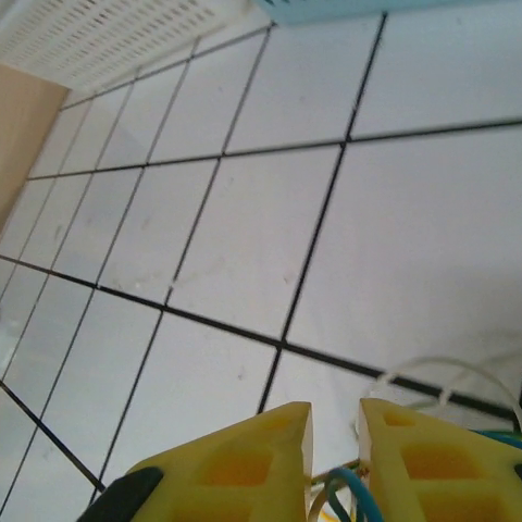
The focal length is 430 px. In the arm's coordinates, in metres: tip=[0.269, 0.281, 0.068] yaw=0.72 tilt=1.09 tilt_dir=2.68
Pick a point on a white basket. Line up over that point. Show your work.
White basket: pixel (79, 44)
Spot straight below the gripper: (440, 444)
Gap right in the picture ≈ -0.246 m
Gap up in the picture ≈ 0.329 m
Picture right, in the arm's axes = (cos(yaw), sin(yaw)) = (cos(0.72), sin(0.72)) = (0.752, 0.659)
Picture up, in the arm's axes = (-sin(yaw), cos(yaw)) = (-0.659, 0.752)
Move = gap right * picture right + gap up * picture up = -0.246 * (0.752, 0.659) + 0.329 * (-0.659, 0.752) = (-0.402, 0.085) m
New position = tip + move = (0.269, 0.281) + (-0.402, 0.085) = (-0.133, 0.366) m
Length of the move = sqrt((-0.402)^2 + 0.085^2) = 0.411 m
Already lined up (within 0.02 m)? 0.411 >= 0.02, so no
